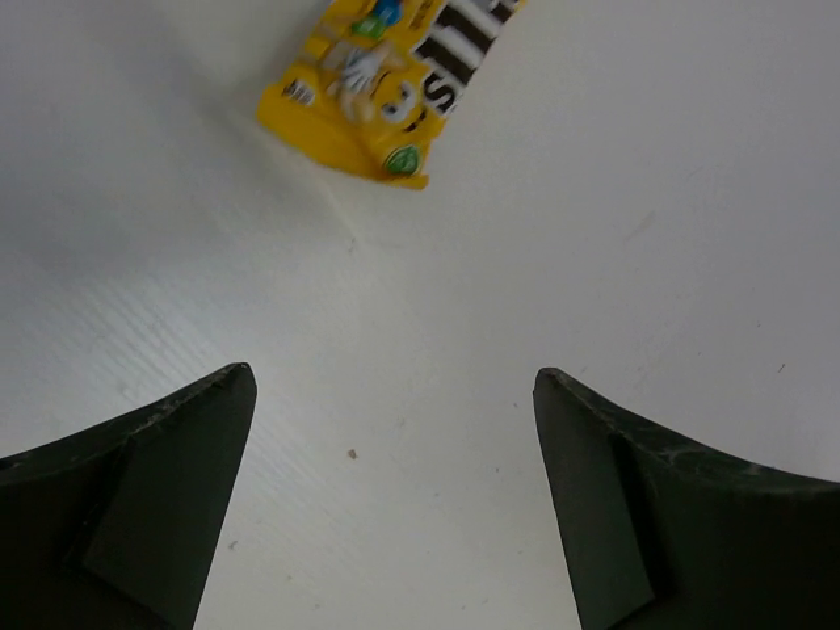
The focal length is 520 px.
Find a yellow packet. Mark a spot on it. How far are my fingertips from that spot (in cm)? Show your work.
Where the fingertips would meet: at (391, 378), depth ≈ 14.9 cm
Yellow packet: at (374, 84), depth ≈ 16.5 cm
Forward = object depth - fingertip depth = 16.5 - 14.9 = 1.6 cm
Right of the fingertips ≈ -0.6 cm
Down from the fingertips ≈ -9.3 cm
Straight-line distance = √(forward² + right² + down²) = √(1.6² + (-0.6)² + (-9.3)²) = 9.5 cm
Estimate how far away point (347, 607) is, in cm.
30.5
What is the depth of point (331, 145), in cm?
16.8
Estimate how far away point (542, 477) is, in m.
0.35
